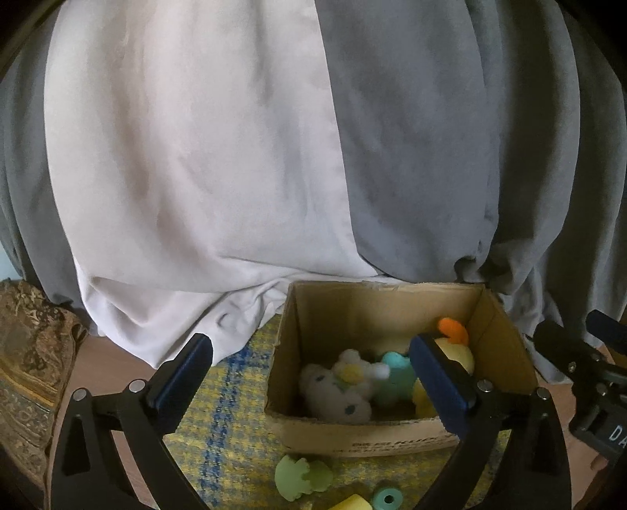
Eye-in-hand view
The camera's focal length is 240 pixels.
Q1. At which pixel can you see the checked cloth, and how far away, in meters?
A1. (227, 412), 0.27 meters

Q2. Find a teal toy. Give the pixel, then the depth in meters.
A2. (398, 377), 0.25 meters

Q3. Which is farther away in this picture, pixel (346, 59) or the open cardboard box at (353, 434)?
A3. pixel (346, 59)

Q4. Give the pixel coordinates of a white plush toy.
A4. (337, 388)

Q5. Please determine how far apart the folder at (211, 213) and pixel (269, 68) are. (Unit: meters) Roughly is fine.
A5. folder not visible

